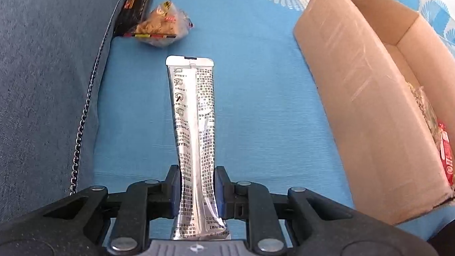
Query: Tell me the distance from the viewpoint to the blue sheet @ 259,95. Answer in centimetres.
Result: 30.8 centimetres.
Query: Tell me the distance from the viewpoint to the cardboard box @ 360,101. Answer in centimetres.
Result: 24.1 centimetres.
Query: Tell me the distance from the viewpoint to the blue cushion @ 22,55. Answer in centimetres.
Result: 12.2 centimetres.
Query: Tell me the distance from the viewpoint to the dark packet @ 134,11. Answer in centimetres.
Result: 35.6 centimetres.
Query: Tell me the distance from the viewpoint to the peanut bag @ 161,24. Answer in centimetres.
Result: 29.7 centimetres.
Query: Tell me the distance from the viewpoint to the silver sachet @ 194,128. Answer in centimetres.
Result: 15.7 centimetres.
